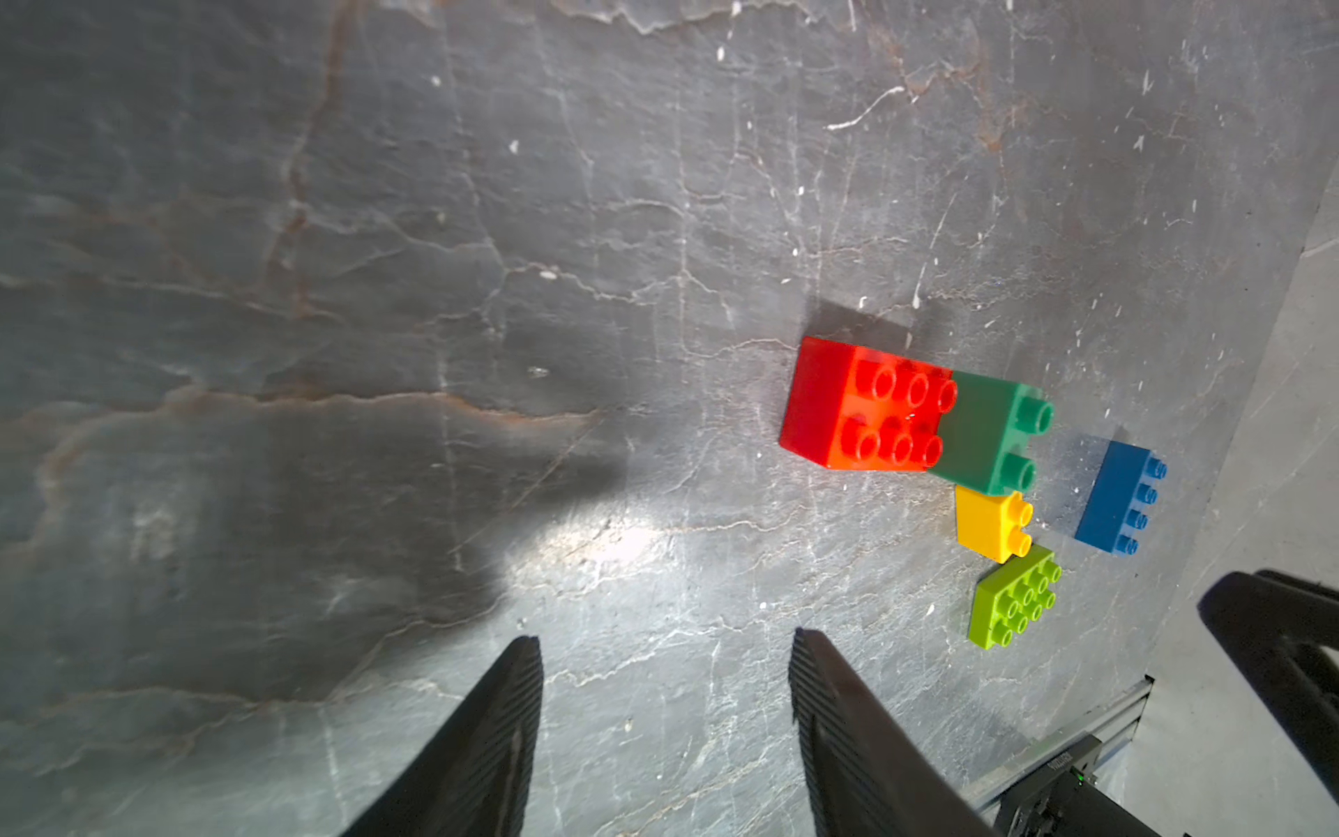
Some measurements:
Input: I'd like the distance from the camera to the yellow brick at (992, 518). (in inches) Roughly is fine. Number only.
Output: 8
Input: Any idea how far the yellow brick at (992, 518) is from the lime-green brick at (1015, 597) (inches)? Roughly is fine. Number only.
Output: 3
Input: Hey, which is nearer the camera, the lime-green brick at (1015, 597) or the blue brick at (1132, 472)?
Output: lime-green brick
